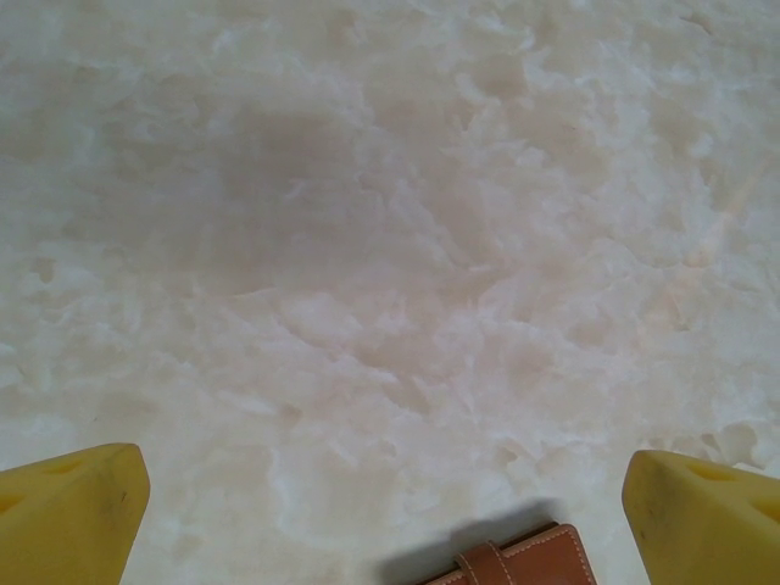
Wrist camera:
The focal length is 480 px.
| finger alignment to the wallet | 0.083 m right / 0.153 m down. |
| gripper advance to level with the wallet | 0.090 m. |
